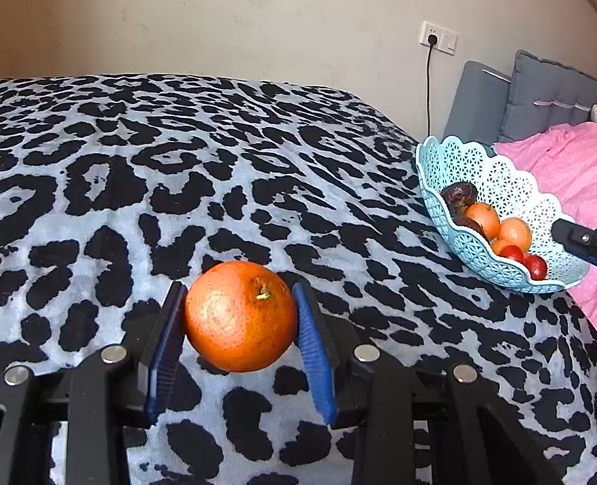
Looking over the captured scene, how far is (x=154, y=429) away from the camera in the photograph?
0.399 ft

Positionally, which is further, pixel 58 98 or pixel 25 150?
pixel 58 98

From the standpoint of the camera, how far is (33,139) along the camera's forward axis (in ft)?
0.771

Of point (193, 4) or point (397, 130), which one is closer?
point (397, 130)

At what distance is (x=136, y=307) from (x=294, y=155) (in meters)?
0.223

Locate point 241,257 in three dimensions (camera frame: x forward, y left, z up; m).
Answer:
(0.215, 0.036, -0.010)

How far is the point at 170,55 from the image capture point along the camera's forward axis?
82.2 centimetres

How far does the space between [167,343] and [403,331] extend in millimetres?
159

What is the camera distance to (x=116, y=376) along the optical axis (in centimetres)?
6.8

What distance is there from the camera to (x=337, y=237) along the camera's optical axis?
25.5 cm

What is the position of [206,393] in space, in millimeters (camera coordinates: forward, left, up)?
(144, 40, -73)

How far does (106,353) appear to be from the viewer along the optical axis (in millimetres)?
72

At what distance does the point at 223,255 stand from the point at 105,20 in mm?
938

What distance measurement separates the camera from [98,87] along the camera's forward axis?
35.3cm

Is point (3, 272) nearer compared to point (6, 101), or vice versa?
point (3, 272)

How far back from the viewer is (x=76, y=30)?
2.197ft

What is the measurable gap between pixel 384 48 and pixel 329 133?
2.712 feet
